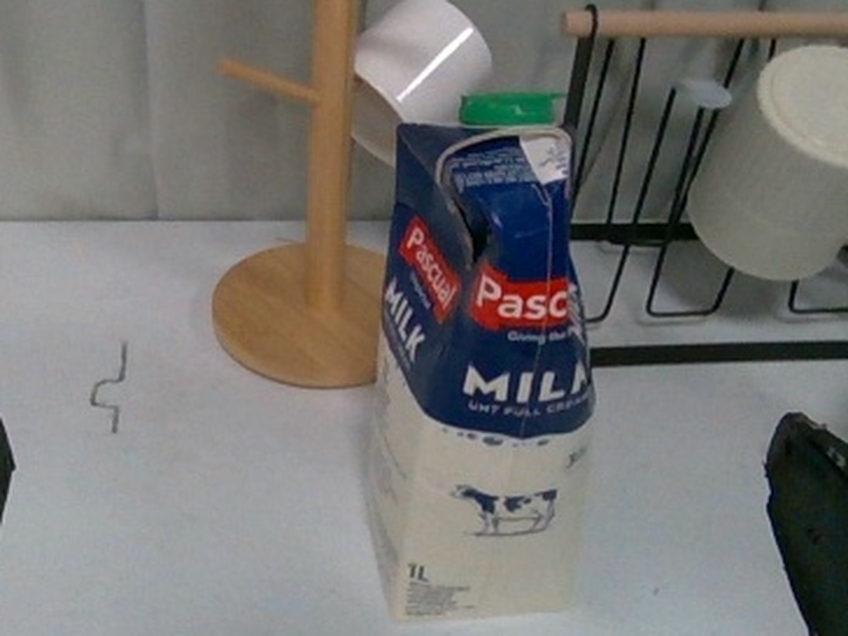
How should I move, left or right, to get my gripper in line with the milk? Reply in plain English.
The milk is positioned to the gripper's right.
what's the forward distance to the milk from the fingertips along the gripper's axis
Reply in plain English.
Projected onto the approach axis, the distance from the fingertips to the milk comes to 14.9 centimetres.
